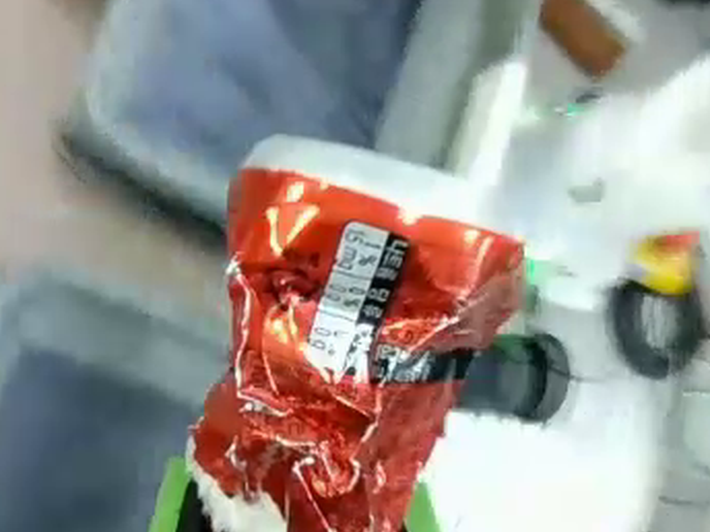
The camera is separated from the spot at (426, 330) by 103 mm.
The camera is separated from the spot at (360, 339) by 104 mm.
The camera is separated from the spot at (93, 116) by 320 mm.
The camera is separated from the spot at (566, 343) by 786 mm.
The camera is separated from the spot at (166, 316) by 344 mm.
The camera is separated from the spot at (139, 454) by 413 mm.
